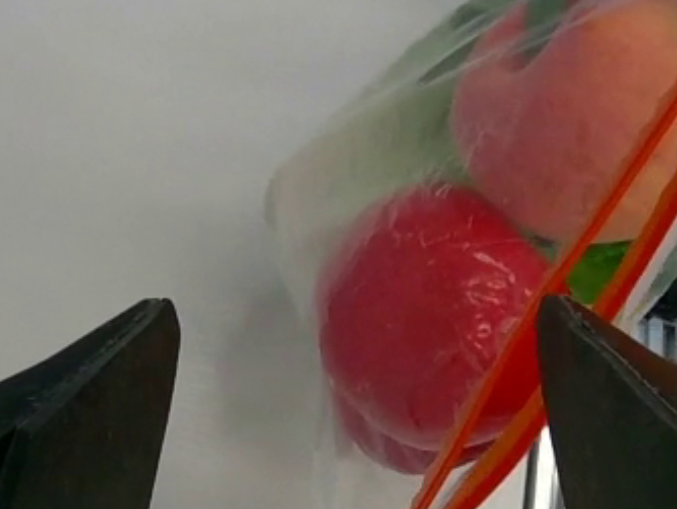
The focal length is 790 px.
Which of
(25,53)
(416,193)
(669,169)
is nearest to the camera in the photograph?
(669,169)

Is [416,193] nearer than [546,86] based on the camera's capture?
No

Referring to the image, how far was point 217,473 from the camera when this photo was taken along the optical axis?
0.390 metres

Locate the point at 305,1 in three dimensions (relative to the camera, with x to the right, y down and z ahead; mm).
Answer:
(-23, -174, 535)

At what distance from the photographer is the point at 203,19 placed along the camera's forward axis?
510 mm

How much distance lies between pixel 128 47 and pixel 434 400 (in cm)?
36.0

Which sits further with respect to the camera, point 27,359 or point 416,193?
point 27,359

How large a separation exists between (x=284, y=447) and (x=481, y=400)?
22.6 centimetres

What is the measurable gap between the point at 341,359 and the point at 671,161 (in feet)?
0.356

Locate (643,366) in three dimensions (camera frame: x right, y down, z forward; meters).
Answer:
(0.043, 0.015, 0.110)

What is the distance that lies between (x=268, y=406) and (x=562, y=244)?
0.786 ft

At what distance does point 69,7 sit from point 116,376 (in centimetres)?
44.2

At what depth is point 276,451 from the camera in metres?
0.400

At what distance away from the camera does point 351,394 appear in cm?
23.5

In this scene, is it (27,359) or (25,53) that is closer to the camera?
(27,359)

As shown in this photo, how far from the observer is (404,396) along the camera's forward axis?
21.9cm

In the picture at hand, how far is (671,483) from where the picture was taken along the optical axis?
0.084 m

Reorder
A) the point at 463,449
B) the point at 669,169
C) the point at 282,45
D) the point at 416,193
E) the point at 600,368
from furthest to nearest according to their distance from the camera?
the point at 282,45 > the point at 416,193 > the point at 463,449 > the point at 669,169 > the point at 600,368

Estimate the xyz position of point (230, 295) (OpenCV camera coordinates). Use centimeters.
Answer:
(-5.9, 2.2, 43.2)

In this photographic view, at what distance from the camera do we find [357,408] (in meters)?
0.238

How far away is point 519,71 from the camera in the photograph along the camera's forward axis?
212 millimetres

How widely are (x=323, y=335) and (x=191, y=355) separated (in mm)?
185

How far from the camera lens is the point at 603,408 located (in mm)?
107
